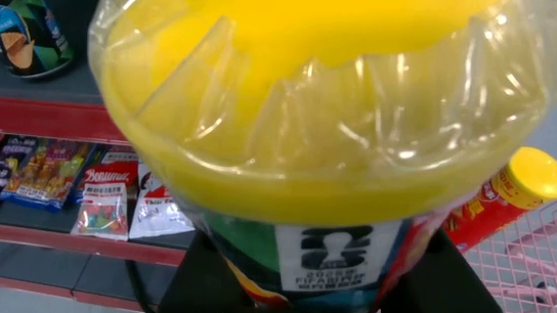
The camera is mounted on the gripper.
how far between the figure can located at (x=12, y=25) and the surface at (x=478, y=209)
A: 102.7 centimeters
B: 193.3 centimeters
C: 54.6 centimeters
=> C
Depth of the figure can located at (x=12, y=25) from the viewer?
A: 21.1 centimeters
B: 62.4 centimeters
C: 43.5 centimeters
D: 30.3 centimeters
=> D
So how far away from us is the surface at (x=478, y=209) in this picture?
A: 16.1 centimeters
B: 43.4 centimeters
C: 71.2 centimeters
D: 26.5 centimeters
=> B
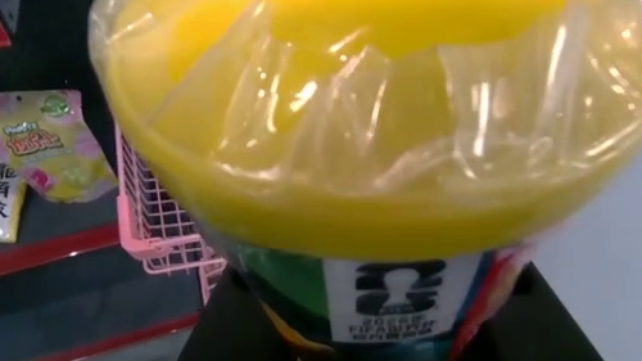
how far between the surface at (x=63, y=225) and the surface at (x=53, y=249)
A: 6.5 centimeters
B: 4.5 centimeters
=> B
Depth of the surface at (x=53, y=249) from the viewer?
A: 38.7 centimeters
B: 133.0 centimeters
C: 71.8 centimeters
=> C
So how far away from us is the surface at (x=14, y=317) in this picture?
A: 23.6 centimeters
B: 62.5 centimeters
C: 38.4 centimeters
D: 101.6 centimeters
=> D
